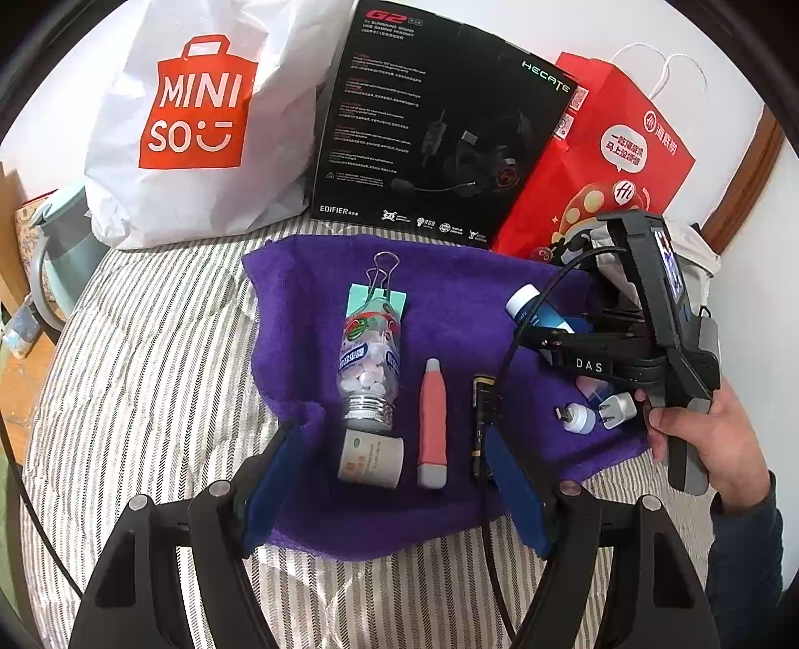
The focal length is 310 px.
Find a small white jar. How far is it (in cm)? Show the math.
Position in the image: (372, 460)
Edges: (341, 453), (402, 465)
Apparent span = √((402 − 341)² + (465 − 453)²) = 62 px
Physical span ≈ 3.1 cm
Depth = focal length × physical span / apparent span = 310 × 3.1 / 62 = 15.5 cm
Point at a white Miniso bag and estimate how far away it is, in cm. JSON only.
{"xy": [199, 120], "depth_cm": 13.0}
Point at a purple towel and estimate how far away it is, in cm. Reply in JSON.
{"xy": [449, 310], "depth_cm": 26.0}
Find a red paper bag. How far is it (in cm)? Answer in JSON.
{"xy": [614, 164], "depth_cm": 21.9}
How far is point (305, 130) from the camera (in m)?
0.203
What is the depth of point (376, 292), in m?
0.219
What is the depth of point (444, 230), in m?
0.319
